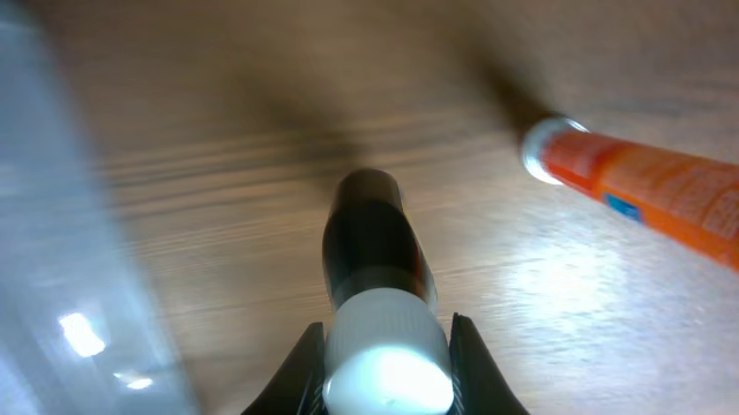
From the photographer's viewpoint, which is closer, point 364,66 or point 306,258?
point 364,66

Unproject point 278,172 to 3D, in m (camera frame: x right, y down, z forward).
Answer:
(-0.049, -0.019, 0.209)

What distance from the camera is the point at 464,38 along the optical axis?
0.609ft

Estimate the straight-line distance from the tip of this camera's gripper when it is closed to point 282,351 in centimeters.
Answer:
17.7

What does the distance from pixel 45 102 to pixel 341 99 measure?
15.6 cm

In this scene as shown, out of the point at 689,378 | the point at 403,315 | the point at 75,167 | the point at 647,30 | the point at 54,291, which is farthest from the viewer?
the point at 689,378

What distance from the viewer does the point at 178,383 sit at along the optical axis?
0.853 feet

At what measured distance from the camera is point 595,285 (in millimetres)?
233

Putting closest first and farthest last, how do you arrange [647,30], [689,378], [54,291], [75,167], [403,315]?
[403,315]
[647,30]
[75,167]
[54,291]
[689,378]

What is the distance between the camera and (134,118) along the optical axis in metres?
0.199

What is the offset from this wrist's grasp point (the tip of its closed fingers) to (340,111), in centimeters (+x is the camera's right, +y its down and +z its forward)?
(-1.4, -8.5, 10.3)

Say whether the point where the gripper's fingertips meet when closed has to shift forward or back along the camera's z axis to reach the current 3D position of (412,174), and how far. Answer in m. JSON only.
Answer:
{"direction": "forward", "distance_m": 0.114}

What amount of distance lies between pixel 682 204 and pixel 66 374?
35.5 centimetres

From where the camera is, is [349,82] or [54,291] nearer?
[349,82]

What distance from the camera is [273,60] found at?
18.9 cm

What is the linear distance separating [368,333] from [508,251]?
6.83 inches

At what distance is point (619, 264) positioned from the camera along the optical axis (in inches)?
8.98

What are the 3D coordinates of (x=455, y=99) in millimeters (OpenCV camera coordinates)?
(47, -56, 195)

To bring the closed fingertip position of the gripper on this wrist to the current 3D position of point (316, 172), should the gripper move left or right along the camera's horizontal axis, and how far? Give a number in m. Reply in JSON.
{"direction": "left", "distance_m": 0.027}

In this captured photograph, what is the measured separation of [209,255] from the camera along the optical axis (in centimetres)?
22.6

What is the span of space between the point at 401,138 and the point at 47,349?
0.273m

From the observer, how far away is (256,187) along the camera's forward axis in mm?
212

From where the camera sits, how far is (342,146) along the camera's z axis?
0.669 ft

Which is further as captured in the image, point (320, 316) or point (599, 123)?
point (320, 316)

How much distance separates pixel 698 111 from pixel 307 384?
24.3 centimetres

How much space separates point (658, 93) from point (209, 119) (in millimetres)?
237

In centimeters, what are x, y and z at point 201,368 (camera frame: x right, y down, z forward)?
(-11.3, 11.2, 25.6)
